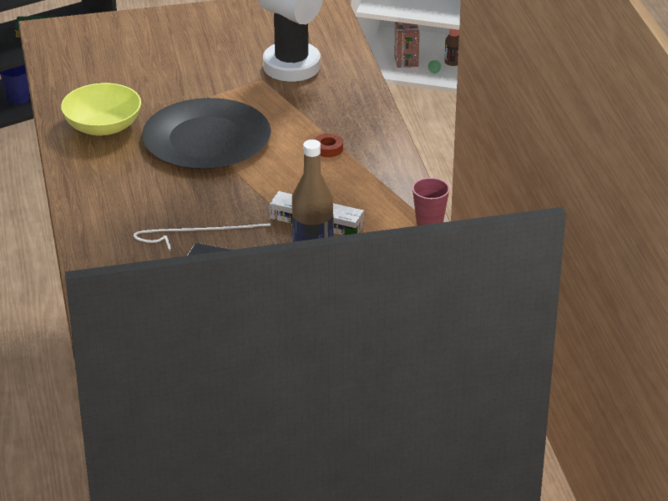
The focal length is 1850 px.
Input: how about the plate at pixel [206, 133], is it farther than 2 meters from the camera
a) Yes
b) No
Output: a
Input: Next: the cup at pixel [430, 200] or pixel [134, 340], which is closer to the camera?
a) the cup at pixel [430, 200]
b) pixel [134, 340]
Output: b
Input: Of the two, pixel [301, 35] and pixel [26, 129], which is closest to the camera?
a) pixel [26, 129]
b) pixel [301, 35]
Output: b
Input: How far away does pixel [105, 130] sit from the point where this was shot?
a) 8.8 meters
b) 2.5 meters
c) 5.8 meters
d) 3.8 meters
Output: d
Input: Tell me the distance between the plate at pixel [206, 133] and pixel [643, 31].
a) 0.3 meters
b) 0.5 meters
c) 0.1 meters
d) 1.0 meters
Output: d
